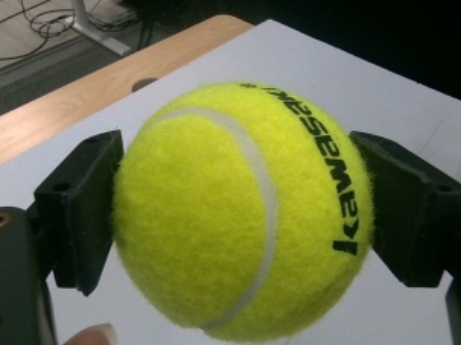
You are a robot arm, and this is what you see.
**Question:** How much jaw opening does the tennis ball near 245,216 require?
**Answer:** 6.8 centimeters

